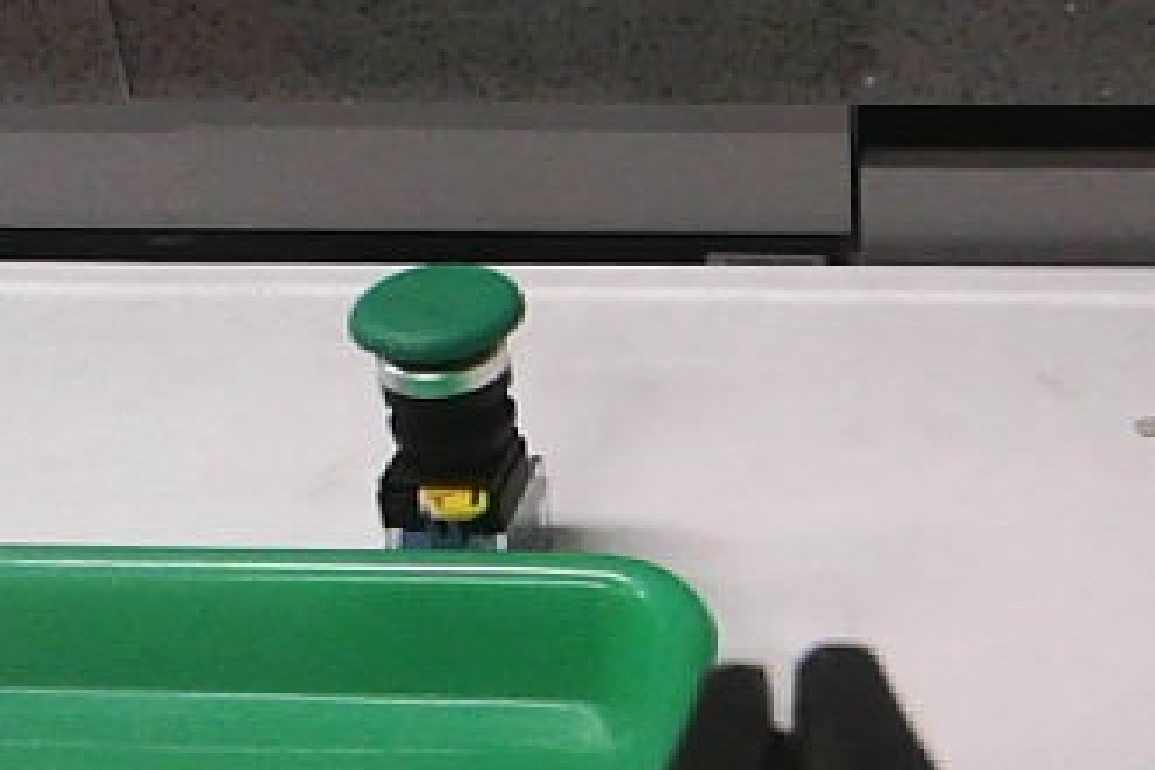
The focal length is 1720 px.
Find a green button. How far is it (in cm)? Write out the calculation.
Position in the image: (446, 313)
Endpoints: (351, 318), (519, 318)
Span in pixels = 519 - 351 = 168 px
Actual span ~ 3.6 cm
Depth = focal length * actual span / span in pixels = 1720 * 3.6 / 168 = 36.9 cm
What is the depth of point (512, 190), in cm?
56.0
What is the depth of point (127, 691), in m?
0.385
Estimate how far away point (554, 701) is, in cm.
37.7
